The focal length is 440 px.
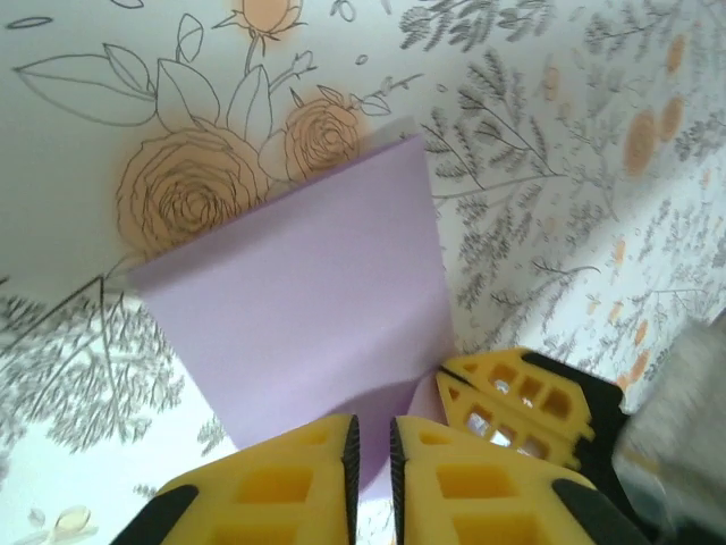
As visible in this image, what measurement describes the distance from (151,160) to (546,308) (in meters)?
0.210

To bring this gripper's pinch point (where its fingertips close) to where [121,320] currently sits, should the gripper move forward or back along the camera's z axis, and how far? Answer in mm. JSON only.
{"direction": "forward", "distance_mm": 18}

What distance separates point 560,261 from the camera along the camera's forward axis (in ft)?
0.792

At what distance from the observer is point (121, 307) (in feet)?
0.364

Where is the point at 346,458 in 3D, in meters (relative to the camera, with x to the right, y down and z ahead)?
(-0.003, 0.031, 0.075)

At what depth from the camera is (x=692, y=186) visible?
334mm

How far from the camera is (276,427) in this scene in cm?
15.1

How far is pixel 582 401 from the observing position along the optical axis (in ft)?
0.506

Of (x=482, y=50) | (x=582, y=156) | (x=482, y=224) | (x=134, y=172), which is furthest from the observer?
(x=582, y=156)

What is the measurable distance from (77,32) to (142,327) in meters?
0.069

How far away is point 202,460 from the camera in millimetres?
137

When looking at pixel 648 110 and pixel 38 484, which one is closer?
pixel 38 484

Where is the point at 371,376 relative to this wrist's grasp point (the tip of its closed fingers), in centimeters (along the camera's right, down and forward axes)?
(0.0, 0.6, 8.0)

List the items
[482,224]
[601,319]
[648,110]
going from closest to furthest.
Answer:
[482,224], [648,110], [601,319]

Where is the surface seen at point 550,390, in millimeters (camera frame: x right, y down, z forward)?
(68, 43, 162)

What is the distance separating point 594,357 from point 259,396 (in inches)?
9.98

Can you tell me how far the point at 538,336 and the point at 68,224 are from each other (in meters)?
0.226

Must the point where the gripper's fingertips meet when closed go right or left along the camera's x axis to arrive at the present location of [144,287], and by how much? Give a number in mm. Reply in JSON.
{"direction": "left", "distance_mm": 59}

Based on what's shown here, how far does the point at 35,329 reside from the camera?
3.97 inches

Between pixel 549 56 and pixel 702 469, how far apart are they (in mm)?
168

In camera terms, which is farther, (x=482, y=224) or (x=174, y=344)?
(x=482, y=224)

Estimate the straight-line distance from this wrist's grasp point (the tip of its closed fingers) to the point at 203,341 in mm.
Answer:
61

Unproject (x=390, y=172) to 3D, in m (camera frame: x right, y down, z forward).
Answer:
(0.008, -0.035, 0.152)

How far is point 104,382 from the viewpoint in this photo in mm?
113

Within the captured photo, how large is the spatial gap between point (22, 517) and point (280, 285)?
8.7 cm

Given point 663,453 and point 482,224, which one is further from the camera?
point 482,224

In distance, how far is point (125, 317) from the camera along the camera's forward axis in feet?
0.368
